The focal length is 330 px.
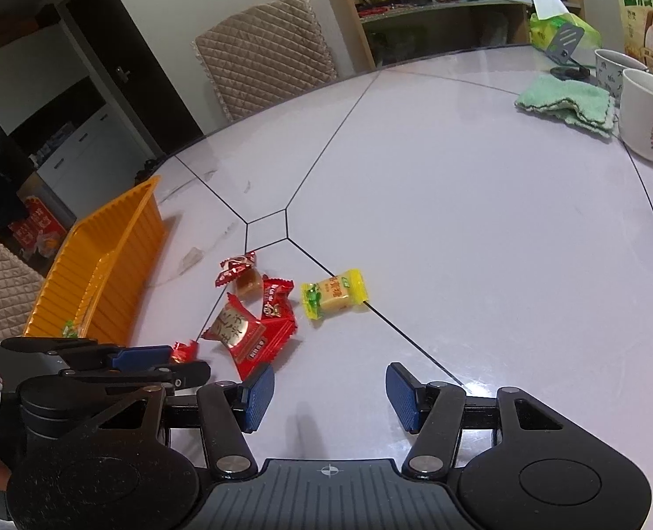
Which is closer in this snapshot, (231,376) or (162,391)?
(162,391)

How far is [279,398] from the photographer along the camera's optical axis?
0.205 meters

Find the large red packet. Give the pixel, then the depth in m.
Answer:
(241, 338), 0.208 m

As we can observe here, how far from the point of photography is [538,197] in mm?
234

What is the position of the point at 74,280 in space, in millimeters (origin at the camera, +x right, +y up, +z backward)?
(-375, -15, -382)

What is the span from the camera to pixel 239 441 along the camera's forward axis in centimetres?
6.3

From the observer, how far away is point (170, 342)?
27.2cm

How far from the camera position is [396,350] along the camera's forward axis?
200mm

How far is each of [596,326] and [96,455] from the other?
0.811 feet

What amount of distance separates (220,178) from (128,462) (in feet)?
1.431

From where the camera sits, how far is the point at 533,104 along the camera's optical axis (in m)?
0.297

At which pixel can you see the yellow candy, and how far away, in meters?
(334, 294), 0.227 meters

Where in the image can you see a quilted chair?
(264,57)

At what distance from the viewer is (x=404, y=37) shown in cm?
109.1

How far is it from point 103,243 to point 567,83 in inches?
27.45

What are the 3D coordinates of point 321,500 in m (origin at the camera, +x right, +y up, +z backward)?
(-0.001, -0.040, -0.045)

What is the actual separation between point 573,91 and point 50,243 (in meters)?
2.524

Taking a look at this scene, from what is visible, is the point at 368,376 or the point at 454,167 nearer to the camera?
the point at 368,376

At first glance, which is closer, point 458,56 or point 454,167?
point 454,167

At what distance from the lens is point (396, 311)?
217 millimetres
